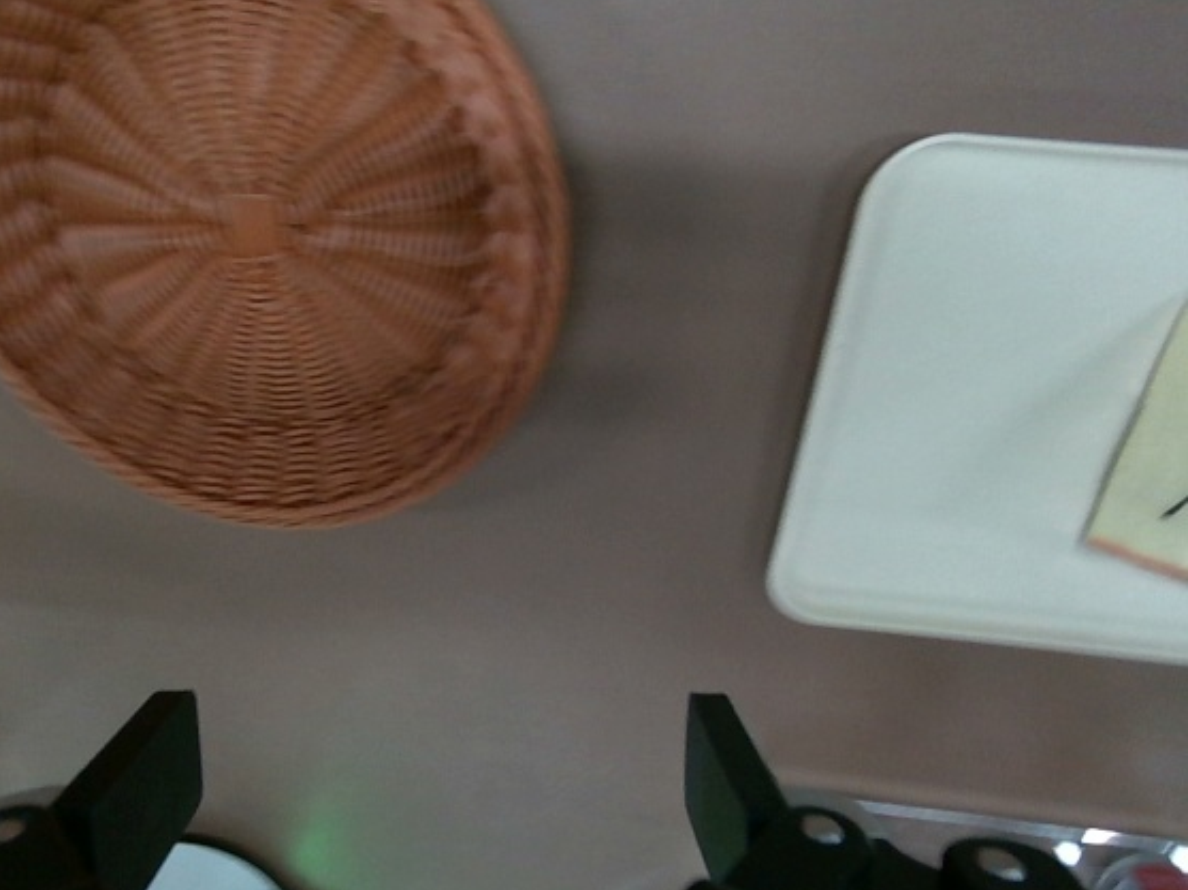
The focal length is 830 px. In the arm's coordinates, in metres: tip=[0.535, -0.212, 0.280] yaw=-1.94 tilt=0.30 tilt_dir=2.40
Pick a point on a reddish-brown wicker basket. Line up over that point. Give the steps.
Reddish-brown wicker basket: at (229, 237)
Going straight down, the gripper lands at: (535, 340)
Offset right in the image ~ -0.154 m
Offset up in the image ~ 0.035 m
Image right, in the arm's axes = (cos(yaw), sin(yaw)) = (cos(-1.94), sin(-1.94)) = (-0.361, -0.933)
Image up, in the arm's axes = (-sin(yaw), cos(yaw)) = (0.933, -0.361)
Move = offset right * image right + offset up * image up = -0.154 * (-0.361, -0.933) + 0.035 * (0.933, -0.361) = (0.088, 0.131) m
New position = tip + move = (0.535, -0.212) + (0.088, 0.131) = (0.623, -0.081) m
Length of the move = sqrt(0.088**2 + 0.131**2) = 0.158 m
Lined up before the move (within 0.02 m)? 0.158 >= 0.02, so no
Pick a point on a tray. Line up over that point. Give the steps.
Tray: at (975, 385)
Going straight down, the gripper lands at: (535, 340)
Offset right in the image ~ 0.216 m
Offset up in the image ~ -0.038 m
Image right, in the arm's axes = (cos(yaw), sin(yaw)) = (cos(-1.94), sin(-1.94)) = (-0.361, -0.933)
Image up, in the arm's axes = (-sin(yaw), cos(yaw)) = (0.933, -0.361)
Move = offset right * image right + offset up * image up = 0.216 * (-0.361, -0.933) + (-0.038) * (0.933, -0.361) = (-0.113, -0.188) m
New position = tip + move = (0.535, -0.212) + (-0.113, -0.188) = (0.422, -0.400) m
Length of the move = sqrt((-0.113)**2 + (-0.188)**2) = 0.219 m
Lined up before the move (within 0.02 m)? 0.219 >= 0.02, so no
